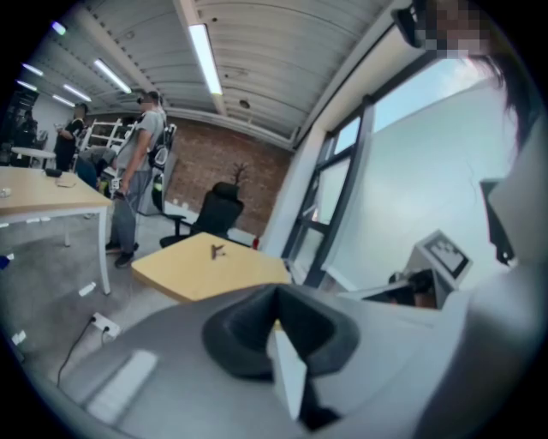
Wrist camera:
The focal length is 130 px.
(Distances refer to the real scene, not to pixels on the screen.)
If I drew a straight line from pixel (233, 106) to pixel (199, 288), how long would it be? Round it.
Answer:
3.4 m
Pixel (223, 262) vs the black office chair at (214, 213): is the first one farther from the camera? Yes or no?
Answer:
No
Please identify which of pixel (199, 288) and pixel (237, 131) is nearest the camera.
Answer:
Pixel (199, 288)
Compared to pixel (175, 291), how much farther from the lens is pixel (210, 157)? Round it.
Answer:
2.4 m
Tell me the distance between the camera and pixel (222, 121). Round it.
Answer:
2.3 m
